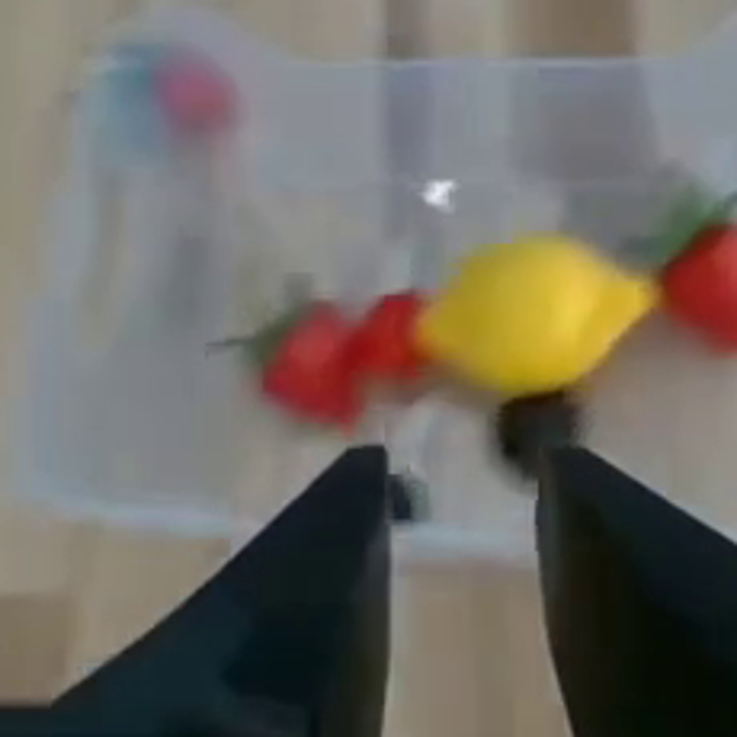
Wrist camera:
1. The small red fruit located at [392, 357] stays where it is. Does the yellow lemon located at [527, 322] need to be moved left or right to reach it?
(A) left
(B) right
A
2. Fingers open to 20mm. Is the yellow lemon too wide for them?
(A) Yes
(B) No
A
